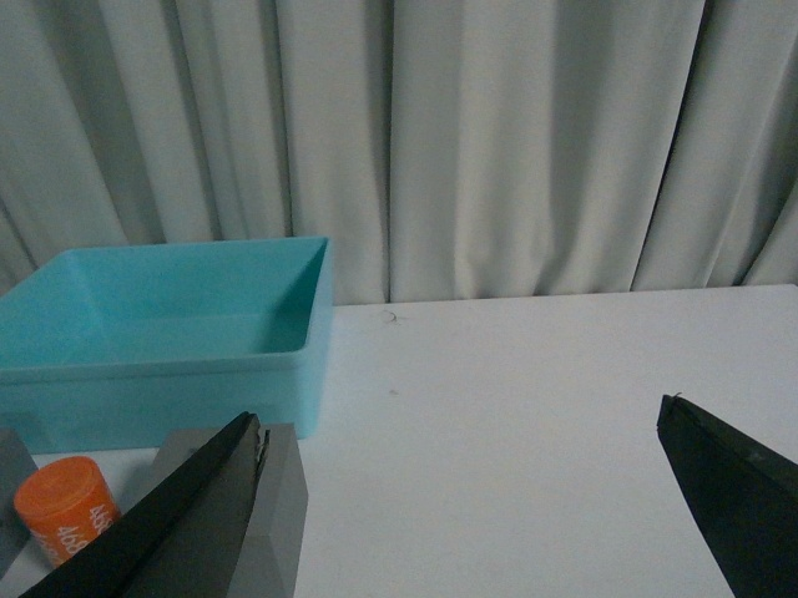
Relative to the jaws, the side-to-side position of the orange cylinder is 21.5 centimetres to the left.
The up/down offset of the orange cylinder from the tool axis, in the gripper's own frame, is 18.9 centimetres down.
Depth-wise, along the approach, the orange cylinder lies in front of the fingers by 12.5 centimetres.
